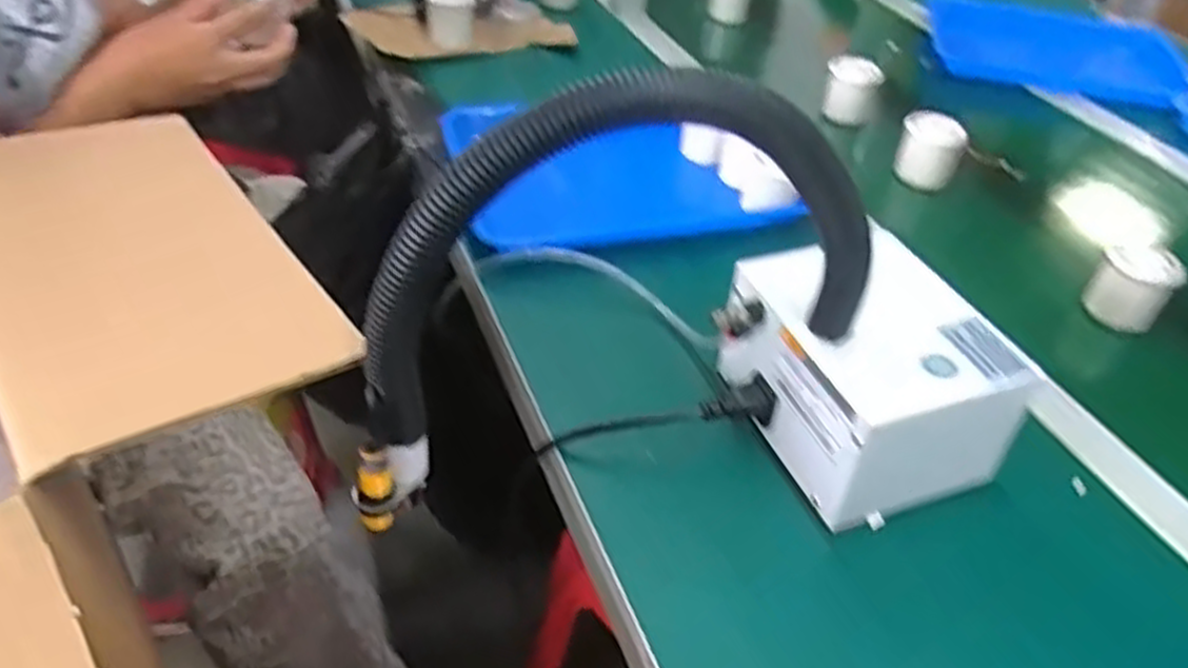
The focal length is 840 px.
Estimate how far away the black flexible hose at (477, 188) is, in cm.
47.1
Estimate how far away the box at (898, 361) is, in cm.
57.4
